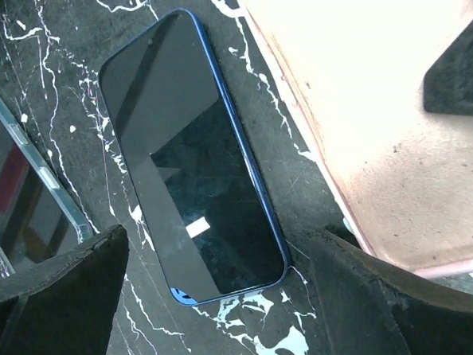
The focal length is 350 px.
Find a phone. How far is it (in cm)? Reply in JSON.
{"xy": [218, 242], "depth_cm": 17.7}
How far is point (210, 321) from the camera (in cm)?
18.8
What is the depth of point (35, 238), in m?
0.229
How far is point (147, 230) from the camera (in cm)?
20.2
